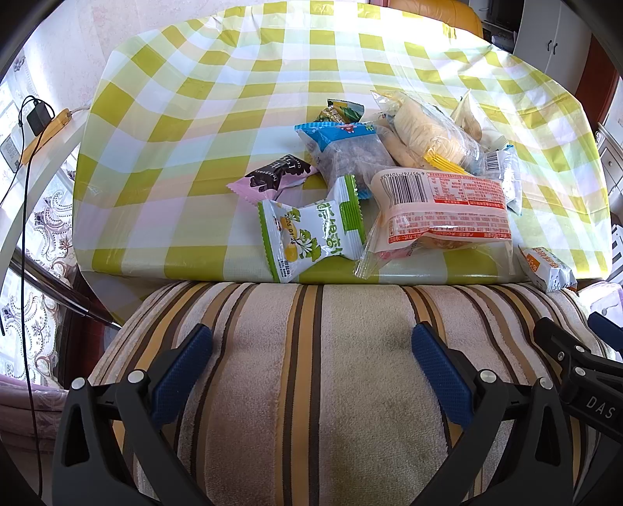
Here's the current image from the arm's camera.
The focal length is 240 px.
Query: Going by depth from the camera, is the checked tablecloth near <273, 78> the nearer one relative to the striped towel near <311, 369>?
Result: no
Query: please estimate depth for the point at <440, 243>
Result: about 14 centimetres
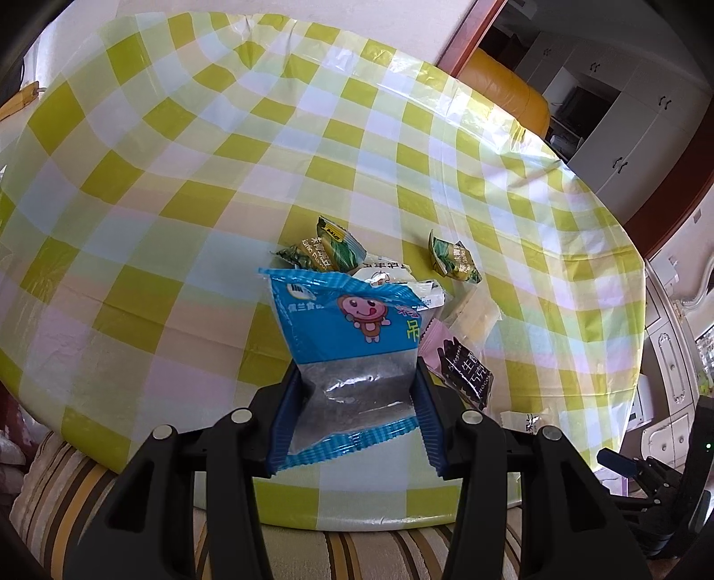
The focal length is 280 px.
Query: Going by depth from the camera, is the point at <325, 183> the nearer one relative to the black chocolate panel near <464, 368>?
Result: no
Query: please estimate depth for the point at <259, 353>
Result: about 16 centimetres
